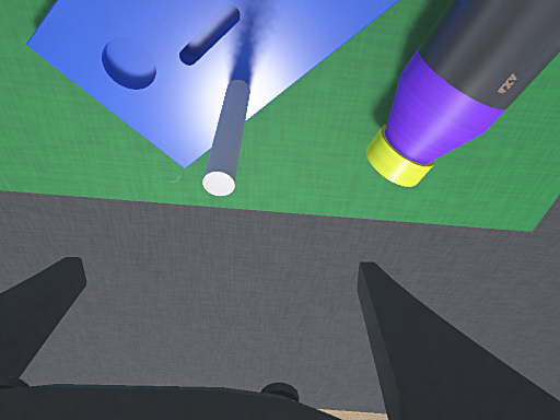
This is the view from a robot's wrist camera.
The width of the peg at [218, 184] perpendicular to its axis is 0.01 m.
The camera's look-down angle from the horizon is 46 deg.
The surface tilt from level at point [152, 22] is 0 deg.
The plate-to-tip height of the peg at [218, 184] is 0.07 m.
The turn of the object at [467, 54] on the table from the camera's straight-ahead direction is 22 deg.
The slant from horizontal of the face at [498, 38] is 27 deg.
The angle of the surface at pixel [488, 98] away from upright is 85 deg.
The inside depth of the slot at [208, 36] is 0.01 m.
